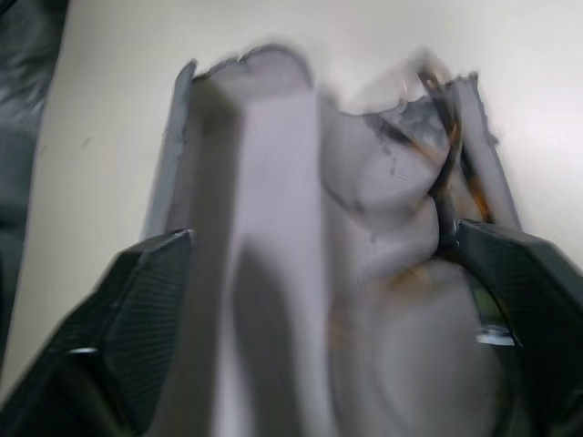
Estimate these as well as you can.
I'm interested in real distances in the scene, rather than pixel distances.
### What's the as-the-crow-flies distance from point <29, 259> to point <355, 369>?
13.9 cm.

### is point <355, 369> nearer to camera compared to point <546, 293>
No.

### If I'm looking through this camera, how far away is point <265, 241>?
13.2 cm.

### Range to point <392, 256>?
12.3 cm.

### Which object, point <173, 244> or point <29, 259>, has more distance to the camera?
Point <29, 259>.

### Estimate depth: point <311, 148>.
15.0 cm.

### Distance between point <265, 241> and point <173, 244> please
5.0 cm.

